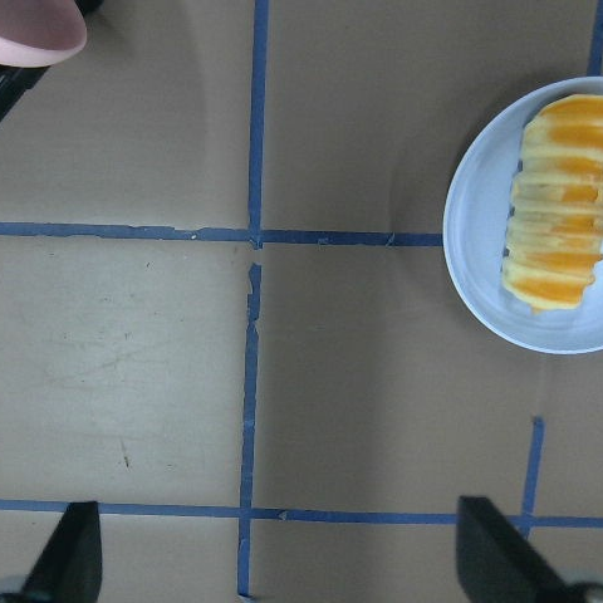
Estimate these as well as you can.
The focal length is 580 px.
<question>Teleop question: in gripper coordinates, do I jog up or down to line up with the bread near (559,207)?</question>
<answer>up</answer>
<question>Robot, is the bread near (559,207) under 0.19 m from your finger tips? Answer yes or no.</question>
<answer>no</answer>
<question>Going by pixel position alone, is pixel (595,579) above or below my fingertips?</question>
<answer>below</answer>
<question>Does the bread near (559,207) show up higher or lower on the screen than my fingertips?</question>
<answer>higher</answer>
